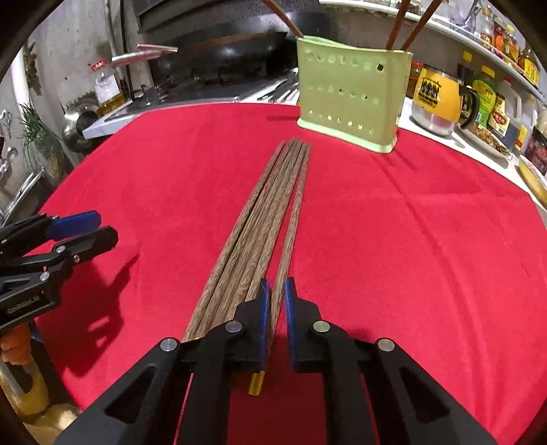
Is it more than 30 cm from the camera to pixel 237,264? -> No.
Okay, how far behind pixel 437,187 does pixel 153,121 sit? -> 18.3 cm.
Is the camera closer to pixel 358,332 than to pixel 156,294? -> Yes.
From where this photo was taken, how far away is pixel 109,249? -> 12.1 cm.
How far do you reckon pixel 358,332 is from pixel 109,249? -> 18.0 cm.
Under 50 cm from the camera, pixel 212,122? -> Yes.
How distant is pixel 153,121 from pixel 437,187? -> 53.8 cm.
